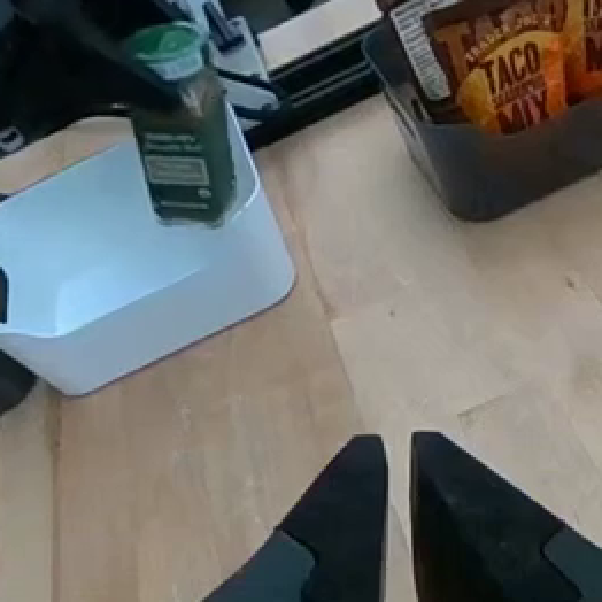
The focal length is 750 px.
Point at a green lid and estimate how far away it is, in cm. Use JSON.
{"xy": [168, 44], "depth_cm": 37.5}
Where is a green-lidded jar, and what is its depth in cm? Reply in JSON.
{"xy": [184, 145], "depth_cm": 39.5}
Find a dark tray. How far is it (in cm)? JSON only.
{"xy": [490, 171], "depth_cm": 42.9}
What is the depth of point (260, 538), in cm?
37.8
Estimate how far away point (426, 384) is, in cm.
40.0
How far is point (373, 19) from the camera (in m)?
0.66
